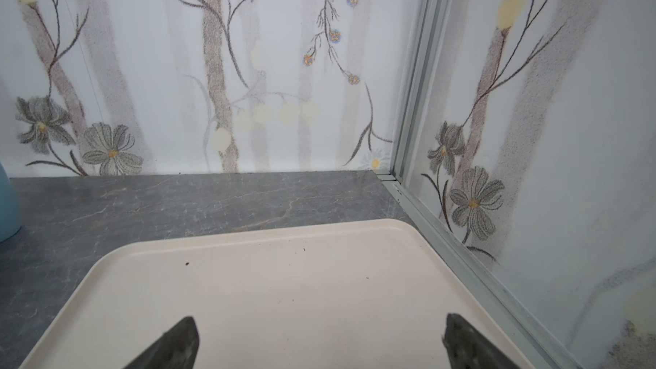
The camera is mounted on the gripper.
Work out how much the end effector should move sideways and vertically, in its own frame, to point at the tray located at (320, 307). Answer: 0.003 m right; 0.118 m down.
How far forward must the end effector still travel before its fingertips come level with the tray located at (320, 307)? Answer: 0.107 m.
